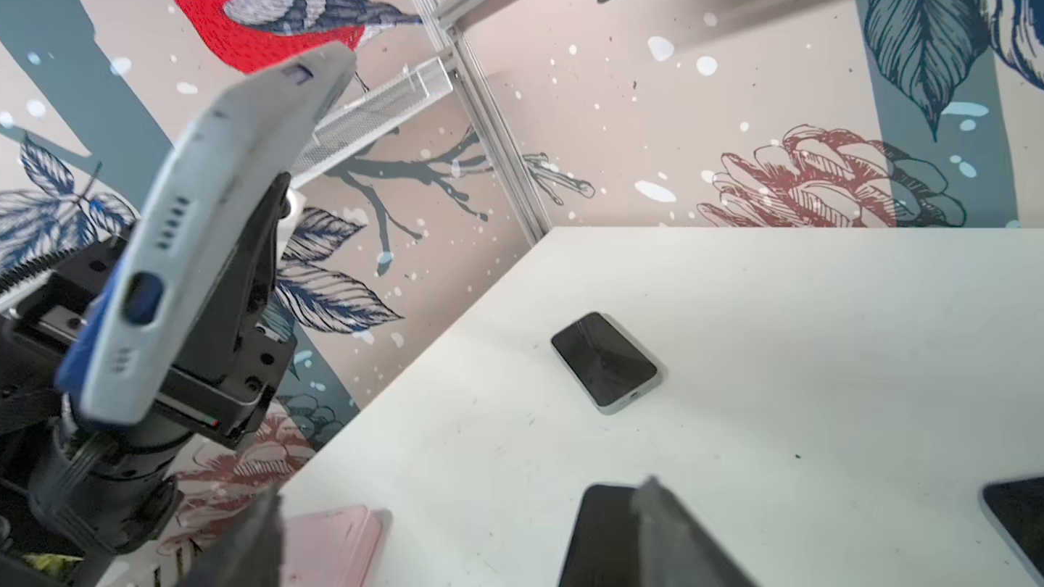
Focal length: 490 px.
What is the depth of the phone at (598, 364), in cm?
52.8
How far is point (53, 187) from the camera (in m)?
0.598
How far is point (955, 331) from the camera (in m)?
0.386
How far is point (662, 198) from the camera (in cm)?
73.4
